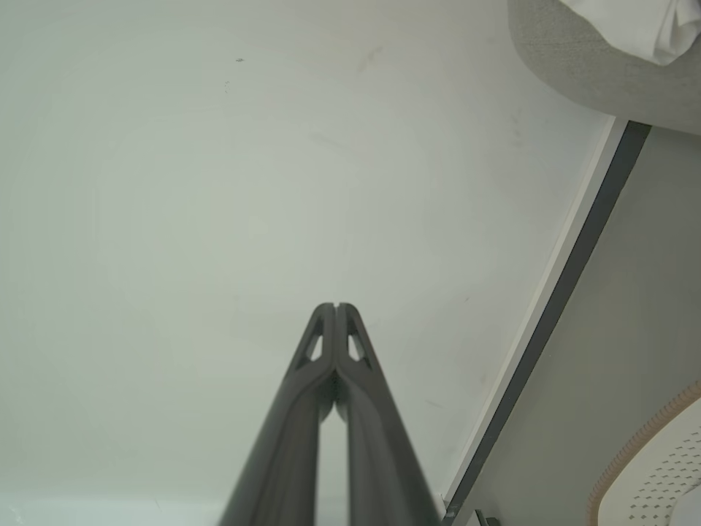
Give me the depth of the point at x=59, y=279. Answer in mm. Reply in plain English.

That's 560 millimetres.

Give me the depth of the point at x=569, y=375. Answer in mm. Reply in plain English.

That's 641 millimetres.

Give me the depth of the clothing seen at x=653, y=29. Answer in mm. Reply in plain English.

That's 178 millimetres.

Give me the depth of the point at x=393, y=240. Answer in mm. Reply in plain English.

That's 577 millimetres.

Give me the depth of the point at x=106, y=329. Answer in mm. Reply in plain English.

That's 608 millimetres.

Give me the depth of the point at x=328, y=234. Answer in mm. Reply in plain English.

That's 564 millimetres.

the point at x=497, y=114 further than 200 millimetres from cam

yes

